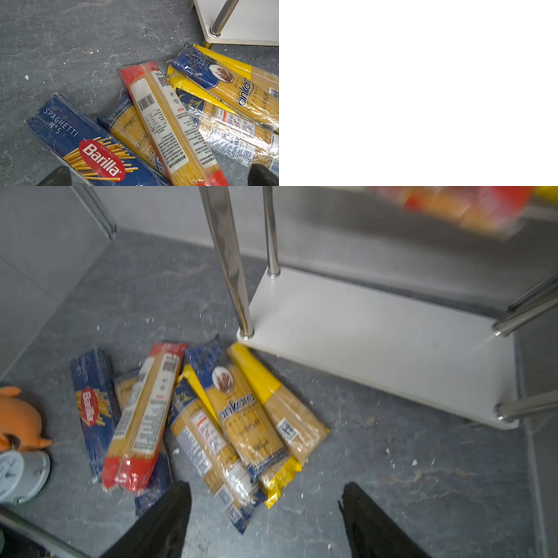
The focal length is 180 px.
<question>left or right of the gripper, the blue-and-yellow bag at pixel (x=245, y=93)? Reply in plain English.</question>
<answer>Should be right.</answer>
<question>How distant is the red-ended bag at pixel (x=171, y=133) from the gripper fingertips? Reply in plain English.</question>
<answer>20 centimetres, roughly.</answer>
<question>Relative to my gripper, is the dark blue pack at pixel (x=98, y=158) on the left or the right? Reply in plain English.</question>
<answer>Hmm, left.</answer>
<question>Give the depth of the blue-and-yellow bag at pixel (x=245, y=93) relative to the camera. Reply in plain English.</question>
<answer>Estimated at 37 centimetres.</answer>
